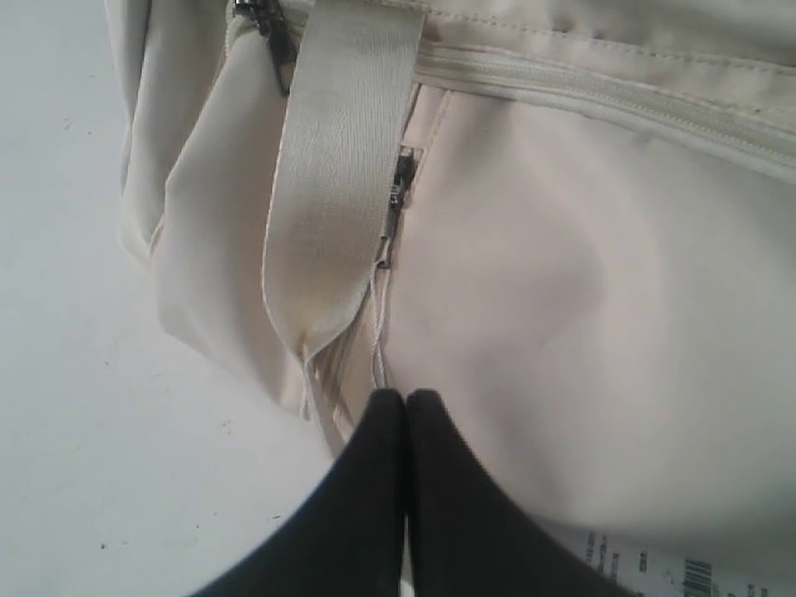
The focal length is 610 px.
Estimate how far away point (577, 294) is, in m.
0.183
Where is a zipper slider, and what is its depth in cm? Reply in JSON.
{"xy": [404, 171], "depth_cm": 21.0}
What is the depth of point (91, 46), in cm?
51.9
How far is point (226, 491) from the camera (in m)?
0.232
